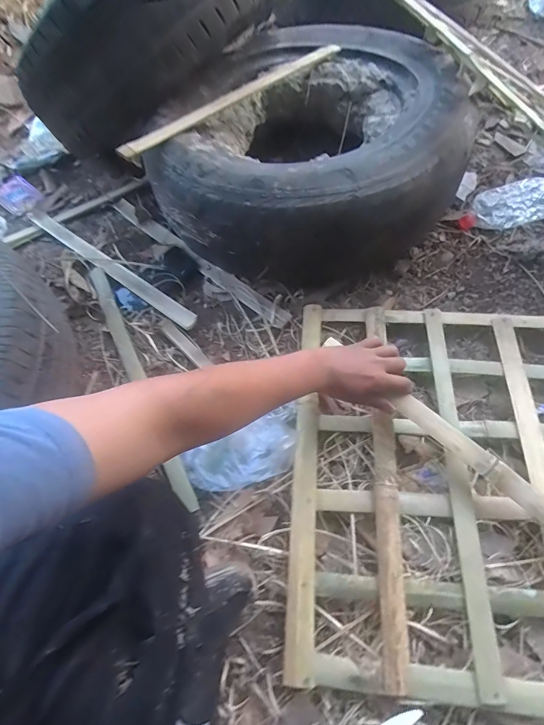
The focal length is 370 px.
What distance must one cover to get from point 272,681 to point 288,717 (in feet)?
0.128

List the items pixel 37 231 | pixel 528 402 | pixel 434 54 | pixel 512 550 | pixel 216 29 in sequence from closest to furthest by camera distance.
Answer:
pixel 512 550, pixel 528 402, pixel 216 29, pixel 434 54, pixel 37 231

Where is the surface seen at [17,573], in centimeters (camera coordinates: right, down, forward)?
(-22.4, 18.6, 32.8)

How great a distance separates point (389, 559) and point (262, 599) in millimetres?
174

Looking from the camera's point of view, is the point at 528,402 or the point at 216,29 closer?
the point at 528,402

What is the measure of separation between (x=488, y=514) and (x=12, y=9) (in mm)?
1890

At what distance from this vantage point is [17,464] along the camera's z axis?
22.6cm

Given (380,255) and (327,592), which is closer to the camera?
(327,592)

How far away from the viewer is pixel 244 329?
2.146 ft

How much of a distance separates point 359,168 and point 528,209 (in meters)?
0.417

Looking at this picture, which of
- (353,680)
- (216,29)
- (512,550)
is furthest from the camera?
(216,29)

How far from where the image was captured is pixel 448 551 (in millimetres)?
465

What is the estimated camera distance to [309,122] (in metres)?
0.778

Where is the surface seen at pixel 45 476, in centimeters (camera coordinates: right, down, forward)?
(-14.5, 7.3, 24.0)

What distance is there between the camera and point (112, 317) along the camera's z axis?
2.262 ft

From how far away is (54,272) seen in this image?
30.08 inches

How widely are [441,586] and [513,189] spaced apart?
0.719 metres

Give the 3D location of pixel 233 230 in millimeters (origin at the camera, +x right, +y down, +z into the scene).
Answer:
(-59, -202, 570)

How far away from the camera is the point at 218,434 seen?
1.246ft

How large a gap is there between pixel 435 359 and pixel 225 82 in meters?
0.695

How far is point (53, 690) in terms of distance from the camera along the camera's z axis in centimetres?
30.3

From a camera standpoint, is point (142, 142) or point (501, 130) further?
point (501, 130)

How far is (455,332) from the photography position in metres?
0.635
